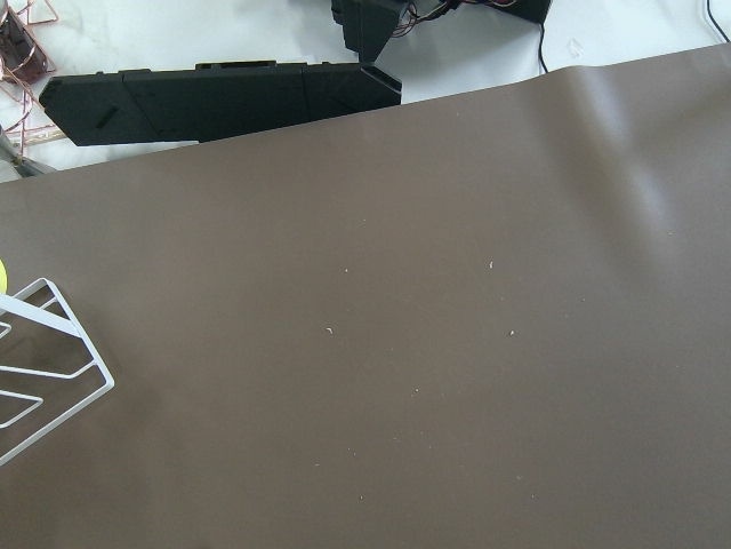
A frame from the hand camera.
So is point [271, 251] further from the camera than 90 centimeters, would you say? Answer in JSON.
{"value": false}
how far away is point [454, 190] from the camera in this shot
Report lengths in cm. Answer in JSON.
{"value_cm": 56.4}
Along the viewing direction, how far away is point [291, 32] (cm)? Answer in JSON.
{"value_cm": 74.4}
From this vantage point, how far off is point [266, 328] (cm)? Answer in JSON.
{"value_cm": 51.9}
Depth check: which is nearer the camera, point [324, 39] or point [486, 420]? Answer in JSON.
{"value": "point [486, 420]"}
